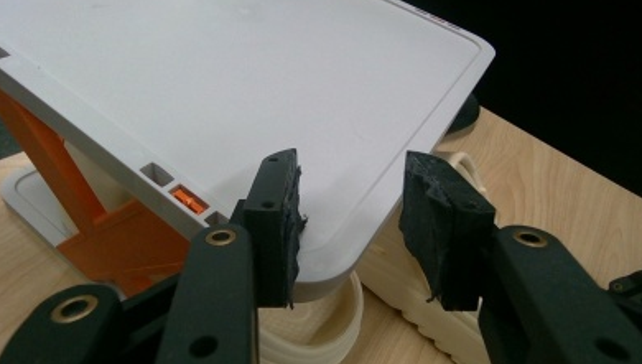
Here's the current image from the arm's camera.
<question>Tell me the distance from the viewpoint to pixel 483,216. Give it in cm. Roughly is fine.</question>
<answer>7</answer>
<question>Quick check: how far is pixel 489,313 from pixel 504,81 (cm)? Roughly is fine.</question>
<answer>79</answer>
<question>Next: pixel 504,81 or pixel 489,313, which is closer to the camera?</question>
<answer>pixel 489,313</answer>
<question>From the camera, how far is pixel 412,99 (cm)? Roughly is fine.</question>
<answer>17</answer>
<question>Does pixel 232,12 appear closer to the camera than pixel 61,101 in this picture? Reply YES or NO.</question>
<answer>NO</answer>
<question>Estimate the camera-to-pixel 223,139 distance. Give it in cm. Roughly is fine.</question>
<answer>12</answer>
